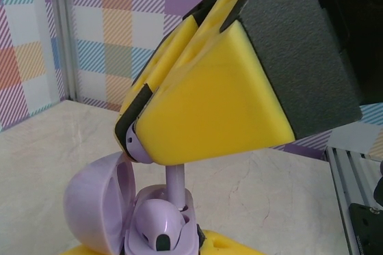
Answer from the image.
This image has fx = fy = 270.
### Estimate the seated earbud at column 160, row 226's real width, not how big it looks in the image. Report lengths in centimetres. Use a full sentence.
To fit around the seated earbud at column 160, row 226, the fingers should spread 1.4 cm.

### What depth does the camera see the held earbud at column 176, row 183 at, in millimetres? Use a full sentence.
From the viewpoint of this photo, the held earbud at column 176, row 183 is 86 mm away.

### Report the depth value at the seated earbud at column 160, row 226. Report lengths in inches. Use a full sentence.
In this image, the depth of the seated earbud at column 160, row 226 is roughly 2.8 in.

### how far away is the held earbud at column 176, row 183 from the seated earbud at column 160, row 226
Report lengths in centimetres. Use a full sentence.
A straight line from the seated earbud at column 160, row 226 to the held earbud at column 176, row 183 would be 1.9 cm long.

